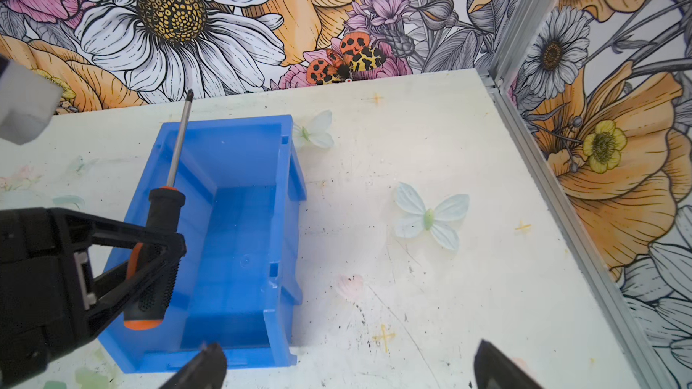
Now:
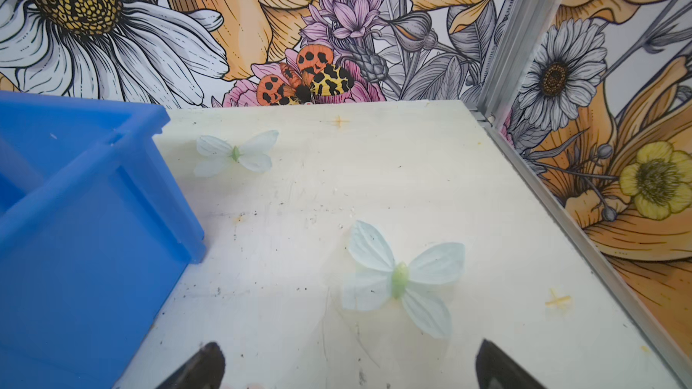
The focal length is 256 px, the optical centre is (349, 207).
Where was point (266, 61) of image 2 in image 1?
[315, 49]
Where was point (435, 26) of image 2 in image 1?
[456, 8]
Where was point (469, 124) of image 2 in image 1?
[480, 94]
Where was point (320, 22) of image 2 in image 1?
[361, 14]
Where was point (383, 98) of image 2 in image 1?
[409, 69]
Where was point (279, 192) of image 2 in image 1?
[344, 163]
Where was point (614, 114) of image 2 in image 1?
[587, 94]
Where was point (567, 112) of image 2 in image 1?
[557, 86]
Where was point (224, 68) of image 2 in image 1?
[281, 57]
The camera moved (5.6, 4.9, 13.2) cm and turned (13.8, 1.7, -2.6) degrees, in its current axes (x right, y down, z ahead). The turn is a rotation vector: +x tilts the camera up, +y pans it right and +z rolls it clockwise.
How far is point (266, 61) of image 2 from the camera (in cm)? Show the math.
Match in image 1: (315, 49)
Lens distortion: small, but non-square pixels can throw off triangulation
Depth ≈ 37.5 cm
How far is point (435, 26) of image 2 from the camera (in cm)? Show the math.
Match in image 1: (456, 8)
Lens distortion: small, but non-square pixels can throw off triangulation
Depth ≈ 36.5 cm
